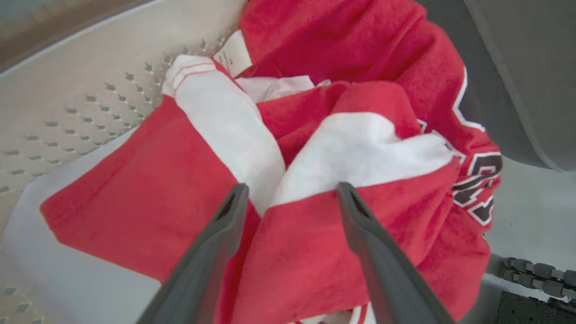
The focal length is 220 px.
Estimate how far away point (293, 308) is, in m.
0.110
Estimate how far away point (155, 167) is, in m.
0.118
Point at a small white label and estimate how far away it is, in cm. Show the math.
Pixel: (231, 54)
Edge pixels: (225, 42), (249, 67)
Apparent span = √((249 − 225)² + (67 − 42)²) = 35 px
True span ≈ 2.4 cm
Distance from the camera = focal length × true span ÷ apparent span = 220 × 2.4 ÷ 35 = 15.1 cm
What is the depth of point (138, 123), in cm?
17.0
